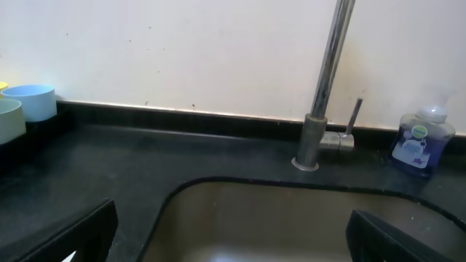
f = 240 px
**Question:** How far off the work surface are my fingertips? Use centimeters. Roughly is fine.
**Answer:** The tips are 17 centimeters up.

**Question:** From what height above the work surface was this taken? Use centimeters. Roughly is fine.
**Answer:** It's 24 centimeters up.

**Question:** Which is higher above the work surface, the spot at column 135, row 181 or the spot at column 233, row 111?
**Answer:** It's the spot at column 233, row 111.

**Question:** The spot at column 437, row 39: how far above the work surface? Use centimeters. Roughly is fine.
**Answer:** Its height is 22 centimeters.

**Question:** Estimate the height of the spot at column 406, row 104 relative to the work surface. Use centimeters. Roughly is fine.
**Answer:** It's 9 centimeters up.

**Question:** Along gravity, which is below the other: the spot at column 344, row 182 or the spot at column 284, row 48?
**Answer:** It's the spot at column 344, row 182.

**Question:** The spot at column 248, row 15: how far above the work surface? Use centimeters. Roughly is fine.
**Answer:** It's 23 centimeters up.

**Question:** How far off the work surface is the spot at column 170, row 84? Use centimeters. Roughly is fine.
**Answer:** Its height is 10 centimeters.

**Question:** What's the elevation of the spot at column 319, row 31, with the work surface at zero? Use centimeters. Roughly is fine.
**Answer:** It's 22 centimeters up.

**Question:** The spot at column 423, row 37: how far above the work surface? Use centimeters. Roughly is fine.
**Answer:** Its height is 22 centimeters.

